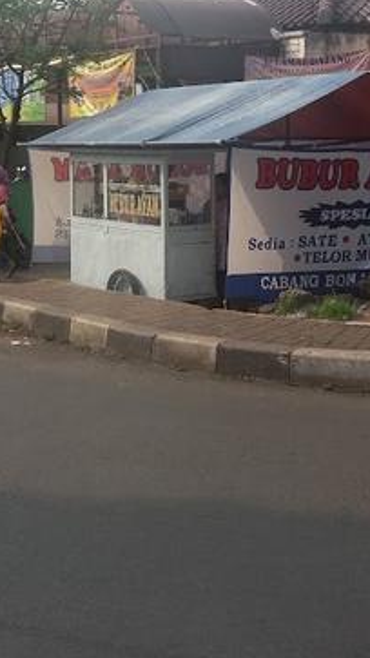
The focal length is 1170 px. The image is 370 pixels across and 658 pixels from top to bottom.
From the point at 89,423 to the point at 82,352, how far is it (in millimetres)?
2540

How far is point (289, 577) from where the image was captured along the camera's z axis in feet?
14.2

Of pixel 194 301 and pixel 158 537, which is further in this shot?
pixel 194 301

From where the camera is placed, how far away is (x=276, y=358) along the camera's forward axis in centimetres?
803

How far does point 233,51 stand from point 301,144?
12762 millimetres

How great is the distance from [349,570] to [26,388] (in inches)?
154

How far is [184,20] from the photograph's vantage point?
2293 centimetres

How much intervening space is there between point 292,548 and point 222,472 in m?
1.14

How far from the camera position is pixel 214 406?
287 inches

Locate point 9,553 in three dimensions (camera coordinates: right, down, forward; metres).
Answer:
(-0.68, 0.87, 4.59)

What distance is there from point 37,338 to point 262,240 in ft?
7.09

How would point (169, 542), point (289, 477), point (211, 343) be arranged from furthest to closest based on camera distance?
point (211, 343) → point (289, 477) → point (169, 542)

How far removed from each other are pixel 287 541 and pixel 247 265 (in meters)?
5.79

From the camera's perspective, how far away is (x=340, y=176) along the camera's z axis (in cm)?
1061

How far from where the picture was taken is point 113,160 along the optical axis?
1145 cm

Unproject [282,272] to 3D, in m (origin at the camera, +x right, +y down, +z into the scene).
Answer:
(0.87, -0.51, 10.50)

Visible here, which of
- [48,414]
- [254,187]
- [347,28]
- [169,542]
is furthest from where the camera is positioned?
[347,28]

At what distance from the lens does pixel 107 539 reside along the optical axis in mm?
4758

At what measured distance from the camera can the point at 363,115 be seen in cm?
1060

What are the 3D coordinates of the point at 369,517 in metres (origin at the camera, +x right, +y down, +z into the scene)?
(0.78, 0.80, 5.02)

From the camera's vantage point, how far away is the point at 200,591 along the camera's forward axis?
4201 millimetres
